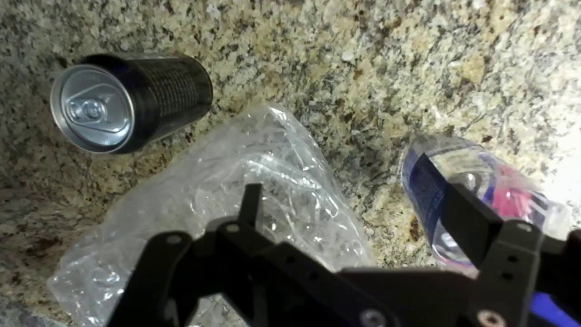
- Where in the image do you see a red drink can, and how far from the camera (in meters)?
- Not found.
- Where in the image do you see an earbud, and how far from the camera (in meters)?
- Not visible.
